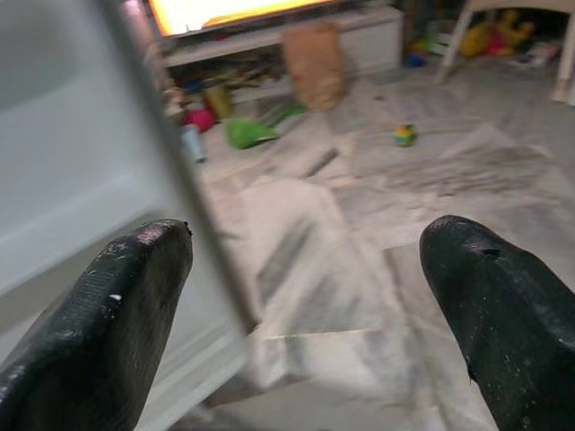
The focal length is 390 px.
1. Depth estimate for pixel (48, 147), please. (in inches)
Close to 14.5 in.
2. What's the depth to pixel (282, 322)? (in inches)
I'd say 39.1 in.
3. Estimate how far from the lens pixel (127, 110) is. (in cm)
34.6 cm.
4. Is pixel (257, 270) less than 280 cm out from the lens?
yes
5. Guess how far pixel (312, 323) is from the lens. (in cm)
Close to 97.7 cm.
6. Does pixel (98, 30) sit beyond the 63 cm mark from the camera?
no
